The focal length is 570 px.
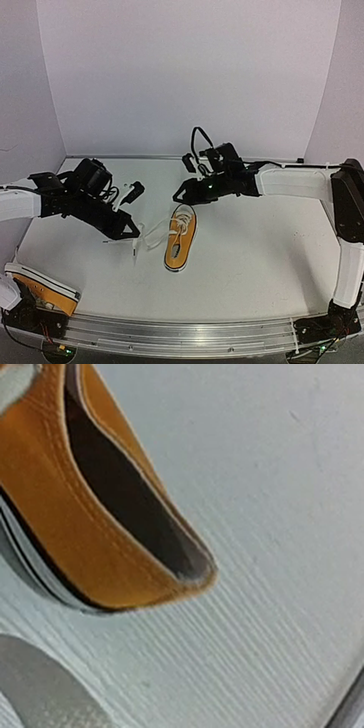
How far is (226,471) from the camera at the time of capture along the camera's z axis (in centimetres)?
30.4

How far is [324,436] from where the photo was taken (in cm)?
35.0

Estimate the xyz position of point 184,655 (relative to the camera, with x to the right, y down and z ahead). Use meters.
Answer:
(0.002, 0.054, 0.280)

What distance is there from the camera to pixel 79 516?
0.655 ft

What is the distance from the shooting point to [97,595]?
0.710 ft

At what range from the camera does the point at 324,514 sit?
0.341 metres

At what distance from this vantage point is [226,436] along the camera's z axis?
0.307 metres

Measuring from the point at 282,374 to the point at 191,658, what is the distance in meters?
0.179

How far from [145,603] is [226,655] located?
0.095 metres

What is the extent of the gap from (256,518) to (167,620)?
78 millimetres

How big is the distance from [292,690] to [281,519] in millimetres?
97

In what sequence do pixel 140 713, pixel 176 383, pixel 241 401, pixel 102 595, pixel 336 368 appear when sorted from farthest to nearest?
pixel 336 368
pixel 241 401
pixel 176 383
pixel 140 713
pixel 102 595

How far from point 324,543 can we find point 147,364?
5.86 inches

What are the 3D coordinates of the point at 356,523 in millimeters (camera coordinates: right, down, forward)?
(113, -13, 357)

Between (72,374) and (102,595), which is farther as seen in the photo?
(102,595)

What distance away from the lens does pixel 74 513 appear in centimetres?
19.9

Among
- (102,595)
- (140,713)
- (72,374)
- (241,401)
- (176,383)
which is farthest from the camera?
(241,401)

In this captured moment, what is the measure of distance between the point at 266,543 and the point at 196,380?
9.7cm

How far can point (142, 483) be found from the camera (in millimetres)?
208

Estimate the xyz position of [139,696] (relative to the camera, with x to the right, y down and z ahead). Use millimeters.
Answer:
(-19, 72, 264)

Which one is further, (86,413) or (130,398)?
(130,398)

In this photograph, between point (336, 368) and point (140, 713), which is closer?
point (140, 713)

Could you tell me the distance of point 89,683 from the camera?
0.251 metres
